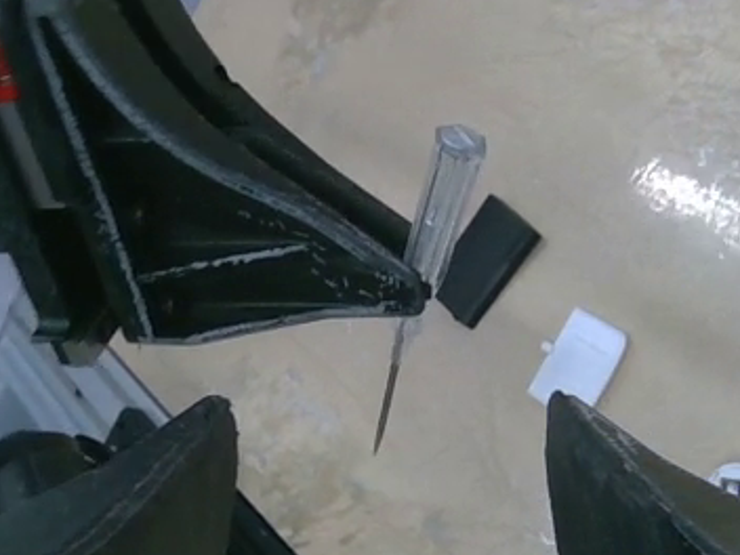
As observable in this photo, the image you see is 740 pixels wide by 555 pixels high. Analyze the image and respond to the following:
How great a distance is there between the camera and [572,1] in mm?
438

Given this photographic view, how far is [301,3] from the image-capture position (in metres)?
0.57

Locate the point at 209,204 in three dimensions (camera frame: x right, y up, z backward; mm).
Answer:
(-42, 19, -221)

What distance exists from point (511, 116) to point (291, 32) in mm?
197

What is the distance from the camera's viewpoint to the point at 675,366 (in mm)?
364

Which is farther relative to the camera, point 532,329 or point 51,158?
point 532,329

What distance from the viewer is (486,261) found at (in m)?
0.43

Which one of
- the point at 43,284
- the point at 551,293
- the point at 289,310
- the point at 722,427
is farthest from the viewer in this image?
the point at 551,293

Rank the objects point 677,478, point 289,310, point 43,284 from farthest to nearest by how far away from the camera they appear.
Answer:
point 289,310
point 43,284
point 677,478

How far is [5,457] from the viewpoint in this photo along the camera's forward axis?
0.42 metres

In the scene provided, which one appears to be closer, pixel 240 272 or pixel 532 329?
pixel 240 272

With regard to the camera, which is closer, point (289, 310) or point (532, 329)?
point (289, 310)

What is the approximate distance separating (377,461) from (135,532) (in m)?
0.37

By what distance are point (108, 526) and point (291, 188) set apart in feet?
0.47

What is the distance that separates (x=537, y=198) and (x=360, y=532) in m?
0.20

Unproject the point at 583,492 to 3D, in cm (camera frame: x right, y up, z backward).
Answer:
(3.0, -3.1, -11.6)

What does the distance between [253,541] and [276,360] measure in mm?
110

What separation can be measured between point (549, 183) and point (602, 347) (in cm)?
9.1

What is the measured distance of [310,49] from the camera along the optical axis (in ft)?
1.83

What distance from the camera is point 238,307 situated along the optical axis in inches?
9.36

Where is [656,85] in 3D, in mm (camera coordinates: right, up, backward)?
(139, 93, -398)

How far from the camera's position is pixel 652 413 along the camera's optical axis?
0.37 m

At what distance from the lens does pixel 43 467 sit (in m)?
0.42
